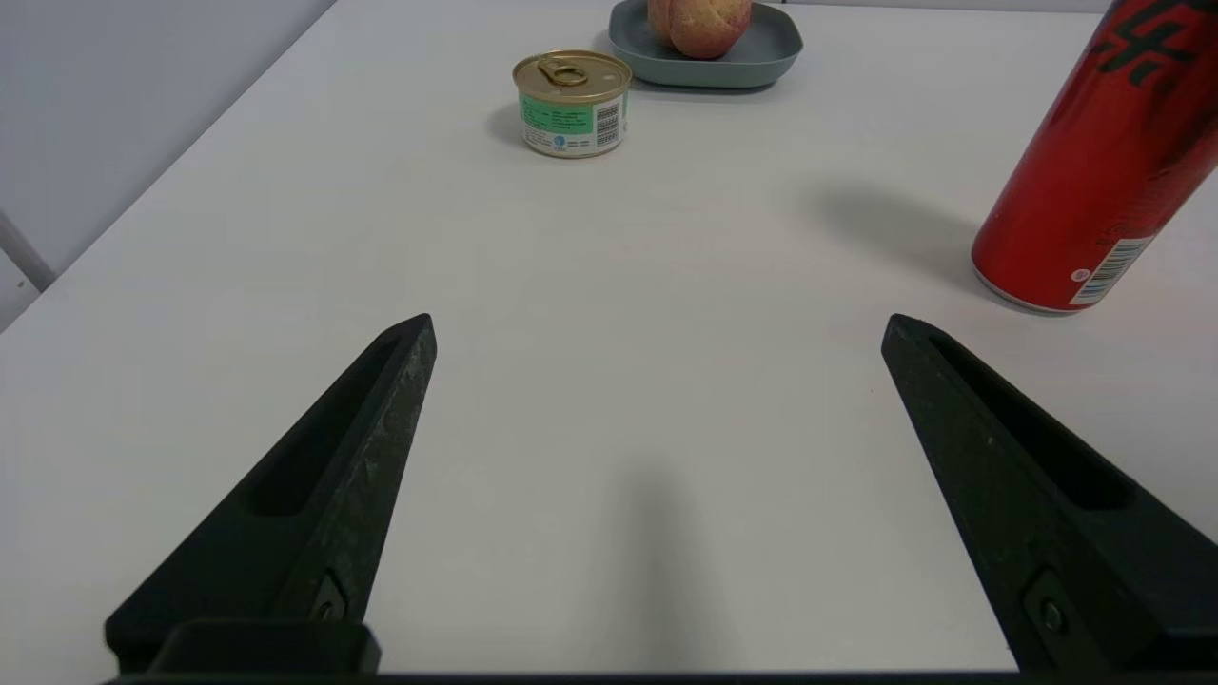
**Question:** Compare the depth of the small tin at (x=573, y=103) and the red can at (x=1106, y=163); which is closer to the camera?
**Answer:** the red can

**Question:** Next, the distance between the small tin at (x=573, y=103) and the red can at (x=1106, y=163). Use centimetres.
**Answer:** about 23.2 centimeters

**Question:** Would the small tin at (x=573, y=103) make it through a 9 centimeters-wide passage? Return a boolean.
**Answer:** true

